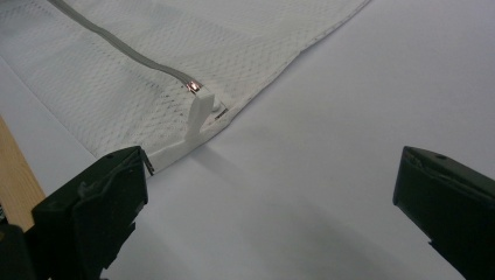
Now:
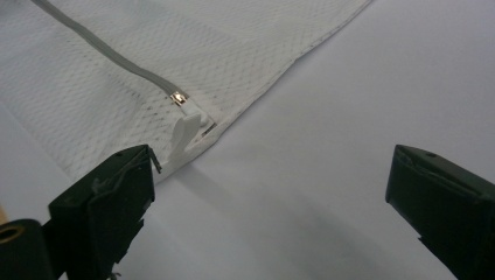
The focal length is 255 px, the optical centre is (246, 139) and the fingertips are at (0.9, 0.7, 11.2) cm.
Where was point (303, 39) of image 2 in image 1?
[307, 33]
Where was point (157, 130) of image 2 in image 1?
[174, 113]
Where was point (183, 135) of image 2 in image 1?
[199, 114]
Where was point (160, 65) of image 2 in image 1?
[176, 61]
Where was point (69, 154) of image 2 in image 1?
[96, 139]
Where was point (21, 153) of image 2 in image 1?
[55, 139]
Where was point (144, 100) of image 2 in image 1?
[162, 89]
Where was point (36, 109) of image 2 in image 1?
[67, 101]
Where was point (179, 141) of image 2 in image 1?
[194, 120]
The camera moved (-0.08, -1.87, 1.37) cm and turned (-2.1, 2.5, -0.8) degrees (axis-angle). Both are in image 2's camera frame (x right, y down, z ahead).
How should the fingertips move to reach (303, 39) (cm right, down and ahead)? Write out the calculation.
Same point in image 1: (307, 33)
Lens distortion: small
With the camera's turn undone = (307, 33) rotated by (2.1, -2.5, 0.8) degrees = (298, 24)
Shift in y = 24 − 39 = -15 px
Pixels from centre = 24 − 139 = -115 px
Depth = (focal length × move down − pixels from centre × move ahead) / shift = (255 × (-1.87) − (-115) × 1.37) / (-15) = (-476.85 − (-157.55)) / (-15) = -319.3 / (-15) = 21.3 cm
Right of the camera = (x − centre x) × depth / focal length = (303 − 246) × 21.3 / 255 = 4.8 cm
Down from the camera = (y − centre y) × depth / focal length = (39 − 139) × 21.3 / 255 = -8.4 cm
From the fingertips = (right, down, depth) − fingertips = (4.8, -8.4, 21.3) − (0.9, 0.7, 11.2) = (3.9, -9.1, 10.1) cm
Between the fingers? no
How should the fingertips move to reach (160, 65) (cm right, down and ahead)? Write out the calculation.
Same point in image 1: (176, 61)
Lens distortion: small
With the camera's turn undone = (176, 61) rotated by (2.1, -2.5, 0.8) degrees = (164, 48)
Shift in y = 48 − 65 = -17 px
Pixels from centre = 48 − 139 = -91 px
Depth = (focal length × move down − pixels from centre × move ahead) / shift = (255 × (-1.87) − (-91) × 1.37) / (-17) = (-476.85 − (-124.67)) / (-17) = -352.18 / (-17) = 20.7 cm
Right of the camera = (x − centre x) × depth / focal length = (160 − 246) × 20.7 / 255 = -7.0 cm
Down from the camera = (y − centre y) × depth / focal length = (65 − 139) × 20.7 / 255 = -6.0 cm
From the fingertips = (right, down, depth) − fingertips = (-7.0, -6.0, 20.7) − (0.9, 0.7, 11.2) = (-7.9, -6.7, 9.5) cm
Between the fingers? no
